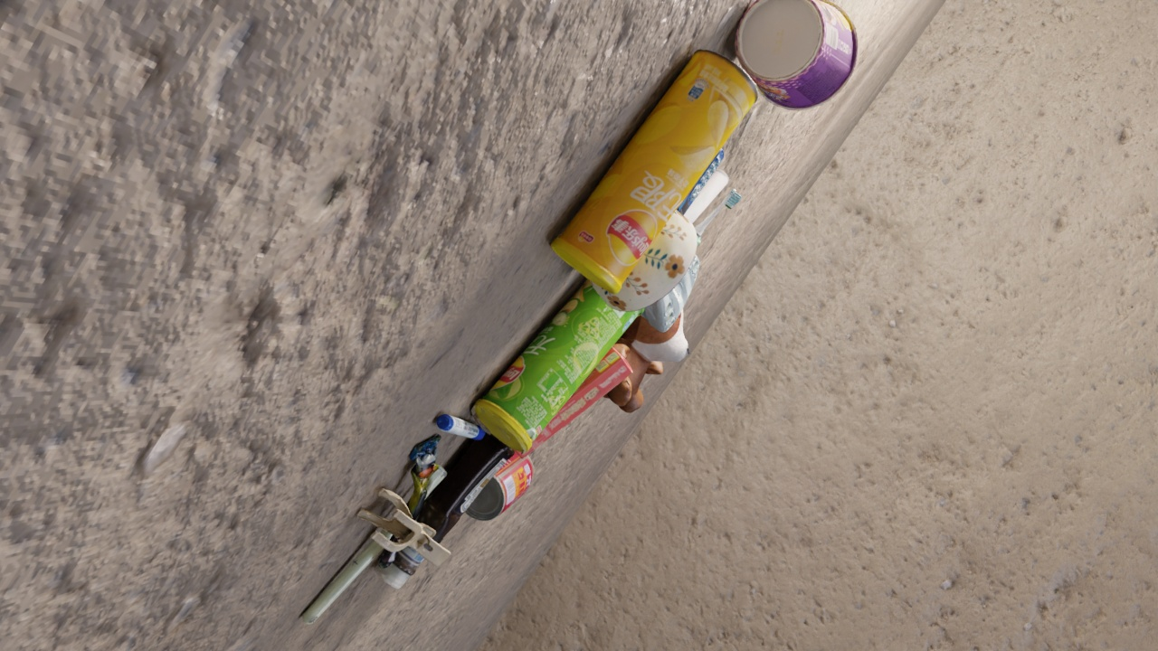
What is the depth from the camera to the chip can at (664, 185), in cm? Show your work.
Opposite edges: (737, 65), (581, 275)
Real span across the line of sight ≈ 22.6 cm
Span in pixels = √((737 − 581)² + (275 − 65)²) = 262 px
Focal length ≈ 830 px
Distance = focal length × real span ÷ span in pixels = 830 × 22.6 ÷ 262 = 71.6 cm
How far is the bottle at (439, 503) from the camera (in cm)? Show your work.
Opposite edges: (496, 438), (381, 576)
Real span across the line of sight ≈ 19.7 cm
Span in pixels = √((496 − 381)² + (576 − 438)²) = 180 px
Distance = focal length × real span ÷ span in pixels = 830 × 19.7 ÷ 180 = 90.8 cm
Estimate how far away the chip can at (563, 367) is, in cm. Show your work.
Opposite edges: (604, 300), (493, 437)
Real span across the line of sight ≈ 18.4 cm
Span in pixels = √((604 − 493)² + (437 − 300)²) = 176 px
Distance = focal length × real span ÷ span in pixels = 830 × 18.4 ÷ 176 = 86.8 cm
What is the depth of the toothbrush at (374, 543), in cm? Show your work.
Opposite edges: (441, 467), (301, 621)
Real span across the line of sight ≈ 20.3 cm
Span in pixels = √((441 − 301)² + (621 − 467)²) = 208 px
Distance = focal length × real span ÷ span in pixels = 830 × 20.3 ÷ 208 = 81.0 cm
